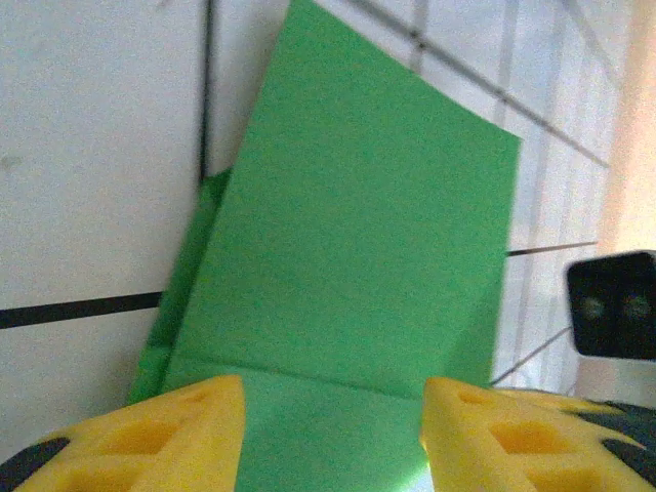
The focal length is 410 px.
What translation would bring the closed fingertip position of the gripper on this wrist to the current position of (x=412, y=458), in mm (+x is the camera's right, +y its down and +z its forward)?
(26, 33, 35)

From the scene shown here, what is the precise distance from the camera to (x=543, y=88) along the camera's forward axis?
0.991 feet

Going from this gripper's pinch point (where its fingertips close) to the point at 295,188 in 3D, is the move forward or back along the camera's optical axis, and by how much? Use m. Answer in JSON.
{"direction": "forward", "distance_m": 0.019}

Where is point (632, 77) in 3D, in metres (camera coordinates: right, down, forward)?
(0.424, -0.236, 0.555)

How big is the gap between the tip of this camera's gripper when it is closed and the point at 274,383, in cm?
2.2

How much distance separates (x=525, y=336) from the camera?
35.4 cm

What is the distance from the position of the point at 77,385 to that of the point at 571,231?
464 mm

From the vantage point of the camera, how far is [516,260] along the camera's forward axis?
0.31 metres

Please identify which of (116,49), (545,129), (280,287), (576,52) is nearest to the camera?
(116,49)

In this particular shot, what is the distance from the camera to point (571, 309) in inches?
6.99

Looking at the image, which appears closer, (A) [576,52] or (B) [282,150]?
(B) [282,150]

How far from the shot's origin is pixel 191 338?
0.329 ft

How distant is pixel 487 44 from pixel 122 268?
22.1cm

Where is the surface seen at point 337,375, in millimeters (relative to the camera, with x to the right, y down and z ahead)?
(3, 37, 119)

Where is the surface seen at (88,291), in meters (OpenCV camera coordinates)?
(-0.054, 0.010, 0.092)

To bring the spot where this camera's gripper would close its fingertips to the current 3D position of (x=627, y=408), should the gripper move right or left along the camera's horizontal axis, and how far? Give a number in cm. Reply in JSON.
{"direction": "right", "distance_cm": 9.9}

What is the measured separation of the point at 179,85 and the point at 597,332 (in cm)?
18.0

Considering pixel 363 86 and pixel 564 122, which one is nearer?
pixel 363 86

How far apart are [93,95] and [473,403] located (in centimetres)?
10.1

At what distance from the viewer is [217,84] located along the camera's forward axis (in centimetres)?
10.8

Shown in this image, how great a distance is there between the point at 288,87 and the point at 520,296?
0.932ft

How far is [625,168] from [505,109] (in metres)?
0.45

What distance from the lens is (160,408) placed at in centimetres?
7.4

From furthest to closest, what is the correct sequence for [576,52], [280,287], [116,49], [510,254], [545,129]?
[576,52] → [545,129] → [510,254] → [280,287] → [116,49]

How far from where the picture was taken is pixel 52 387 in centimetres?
8.9

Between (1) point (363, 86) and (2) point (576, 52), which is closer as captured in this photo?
(1) point (363, 86)

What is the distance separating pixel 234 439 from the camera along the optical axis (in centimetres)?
8.7
